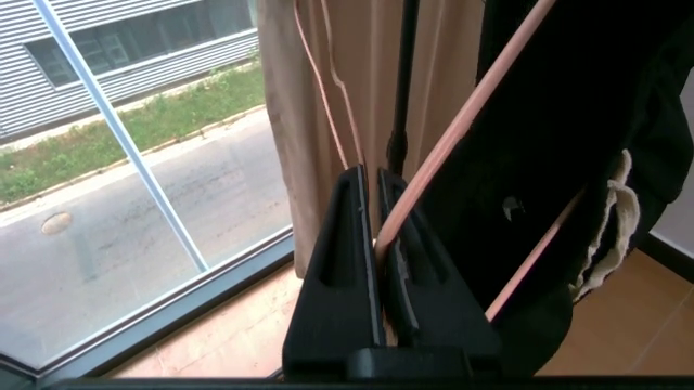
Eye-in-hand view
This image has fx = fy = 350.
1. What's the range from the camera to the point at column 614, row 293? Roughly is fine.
133 centimeters
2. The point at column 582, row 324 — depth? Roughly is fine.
125 centimeters
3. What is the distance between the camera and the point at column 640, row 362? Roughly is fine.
116 centimeters
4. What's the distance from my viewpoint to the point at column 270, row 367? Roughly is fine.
120 centimeters
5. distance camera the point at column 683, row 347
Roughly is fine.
118 centimeters
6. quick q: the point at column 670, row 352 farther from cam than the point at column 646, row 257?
no
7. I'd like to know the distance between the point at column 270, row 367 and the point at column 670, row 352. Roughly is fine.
135 centimeters
